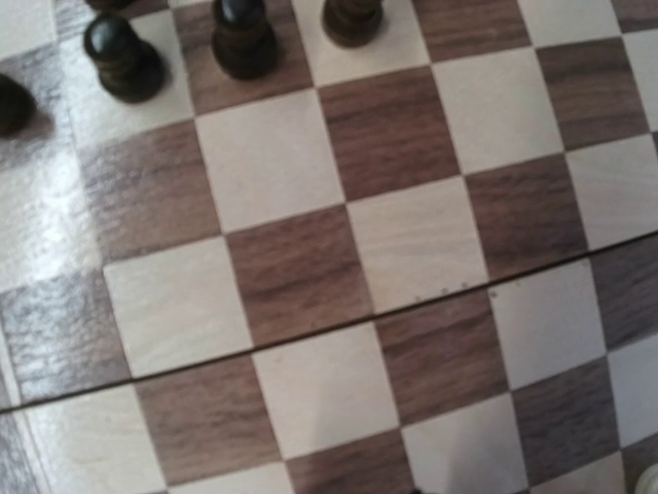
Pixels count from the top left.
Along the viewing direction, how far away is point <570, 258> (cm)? approximately 13.2 cm
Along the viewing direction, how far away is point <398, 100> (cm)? approximately 12.9 cm
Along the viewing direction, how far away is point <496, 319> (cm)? approximately 13.0 cm
